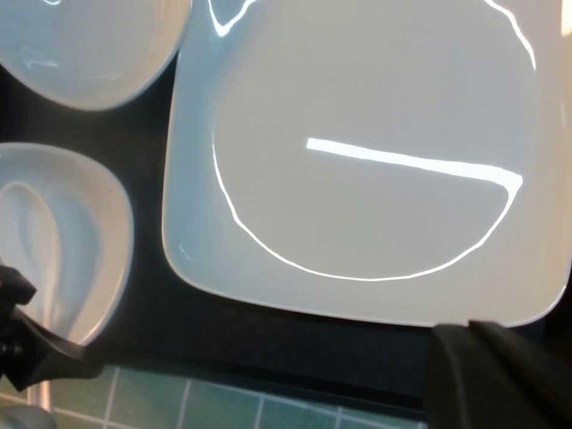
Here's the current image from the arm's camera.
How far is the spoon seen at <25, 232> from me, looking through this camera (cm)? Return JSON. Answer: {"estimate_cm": 33.6}
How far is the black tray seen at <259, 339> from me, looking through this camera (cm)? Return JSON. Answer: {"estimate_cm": 33.1}
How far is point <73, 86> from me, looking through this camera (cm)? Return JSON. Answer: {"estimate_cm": 34.4}
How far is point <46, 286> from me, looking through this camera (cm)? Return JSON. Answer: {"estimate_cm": 32.7}
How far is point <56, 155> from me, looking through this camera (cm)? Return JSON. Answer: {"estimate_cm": 33.2}
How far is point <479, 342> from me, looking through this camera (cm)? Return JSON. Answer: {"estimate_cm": 10.2}
